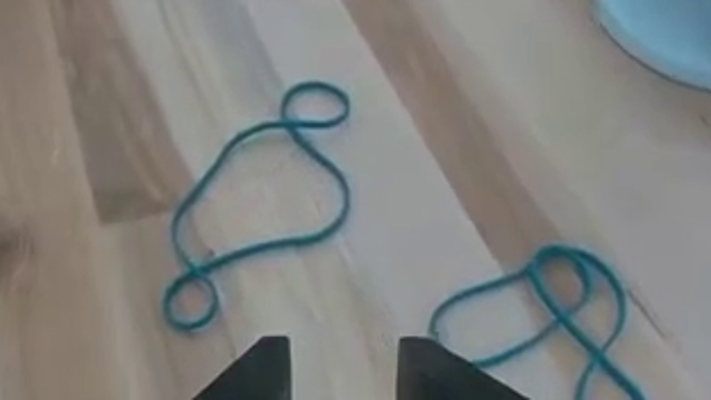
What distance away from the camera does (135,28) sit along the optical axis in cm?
33.0

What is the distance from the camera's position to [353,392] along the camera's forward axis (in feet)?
0.770

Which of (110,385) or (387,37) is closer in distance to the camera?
(110,385)

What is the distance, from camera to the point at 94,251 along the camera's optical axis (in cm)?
25.8

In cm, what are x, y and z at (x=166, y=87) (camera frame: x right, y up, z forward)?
(-8.1, 4.8, 30.9)

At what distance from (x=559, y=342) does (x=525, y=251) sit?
37 mm

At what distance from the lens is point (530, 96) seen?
322mm

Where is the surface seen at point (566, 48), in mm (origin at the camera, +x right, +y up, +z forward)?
(93, 67, 342)

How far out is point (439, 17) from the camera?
349 mm

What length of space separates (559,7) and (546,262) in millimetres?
145

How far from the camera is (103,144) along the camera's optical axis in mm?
288

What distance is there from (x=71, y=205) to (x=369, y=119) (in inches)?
4.87

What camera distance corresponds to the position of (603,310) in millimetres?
261

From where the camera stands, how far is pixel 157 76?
0.313m

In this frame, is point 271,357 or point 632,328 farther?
point 632,328

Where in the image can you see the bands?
(260, 201)

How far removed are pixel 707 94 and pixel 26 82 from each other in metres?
0.291

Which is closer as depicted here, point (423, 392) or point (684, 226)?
point (423, 392)
